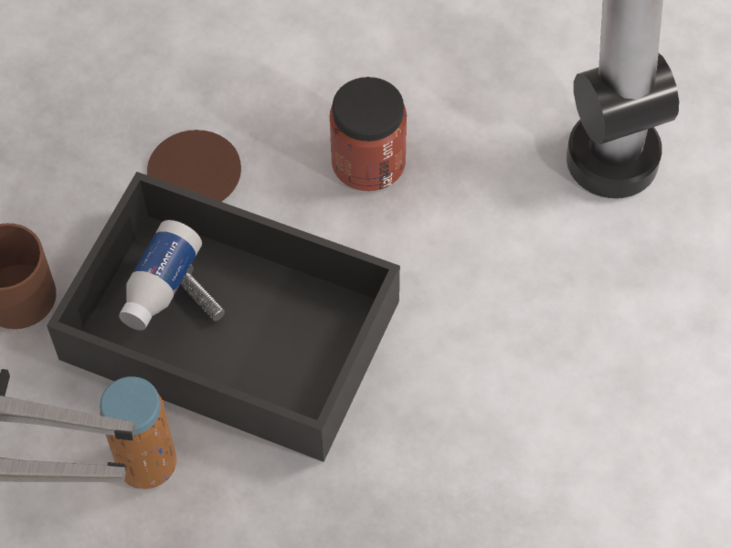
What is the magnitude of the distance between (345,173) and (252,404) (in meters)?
0.315

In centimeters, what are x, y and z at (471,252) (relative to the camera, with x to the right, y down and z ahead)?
(11.3, -2.3, 182.2)

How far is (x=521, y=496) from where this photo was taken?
168.1 cm

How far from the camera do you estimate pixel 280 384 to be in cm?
174.1

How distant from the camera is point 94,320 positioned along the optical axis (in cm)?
178.0

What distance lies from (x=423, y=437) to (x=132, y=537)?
0.305m

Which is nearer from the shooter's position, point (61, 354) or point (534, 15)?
point (61, 354)

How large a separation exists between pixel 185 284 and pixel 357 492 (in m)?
0.290

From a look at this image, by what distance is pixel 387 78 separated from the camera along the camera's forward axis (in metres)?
1.939

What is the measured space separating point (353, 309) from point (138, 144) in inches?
12.65

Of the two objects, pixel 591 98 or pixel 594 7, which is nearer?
pixel 591 98

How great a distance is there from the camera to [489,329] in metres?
1.775

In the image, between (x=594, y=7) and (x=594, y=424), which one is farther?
(x=594, y=7)

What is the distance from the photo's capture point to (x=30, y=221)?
184.6cm

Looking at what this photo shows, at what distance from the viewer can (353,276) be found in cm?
176.9

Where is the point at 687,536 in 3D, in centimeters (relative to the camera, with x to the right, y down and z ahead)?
(31.5, 25.7, 165.8)

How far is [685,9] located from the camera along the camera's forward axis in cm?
198.6
